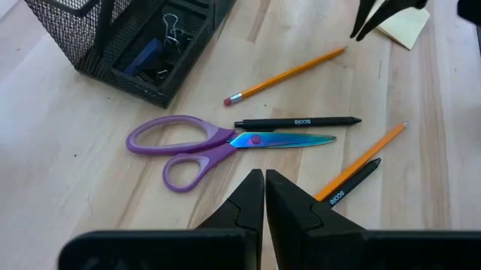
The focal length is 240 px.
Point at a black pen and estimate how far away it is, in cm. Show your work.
Location: (263, 124)
Opposite edges: (234, 125), (360, 122)
Size in the image = sqrt((360 - 234)^2 + (125 - 122)^2) = 126 px
True size ≈ 14.3 cm
Distance from the camera = focal length * true size / size in the image = 240 * 14.3 / 126 = 27.2 cm
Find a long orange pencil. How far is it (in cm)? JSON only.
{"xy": [241, 96], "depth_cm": 26.7}
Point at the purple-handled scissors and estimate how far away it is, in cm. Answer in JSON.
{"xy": [222, 142], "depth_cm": 24.0}
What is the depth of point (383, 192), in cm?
25.1
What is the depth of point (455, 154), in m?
0.282
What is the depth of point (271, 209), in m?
0.089
